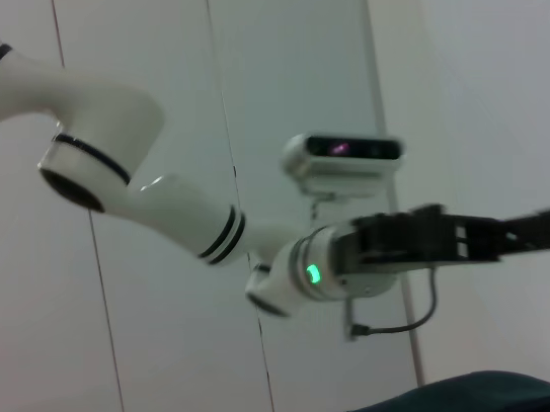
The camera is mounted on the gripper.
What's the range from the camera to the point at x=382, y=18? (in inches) The estimated depth of the point at x=382, y=18 from the camera is 45.0 in.
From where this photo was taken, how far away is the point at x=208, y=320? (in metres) The camera is separated from the point at x=208, y=320 by 1.290 m.
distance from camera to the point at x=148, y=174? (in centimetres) The camera is separated from the point at x=148, y=174 by 122.7 cm.
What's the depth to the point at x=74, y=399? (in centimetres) The estimated depth of the point at x=74, y=399 from the camera is 129.1 cm.
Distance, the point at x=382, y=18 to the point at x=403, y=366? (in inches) distance from the point at x=382, y=18 to the point at x=403, y=366 is roughly 28.4 in
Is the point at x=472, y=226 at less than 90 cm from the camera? Yep.
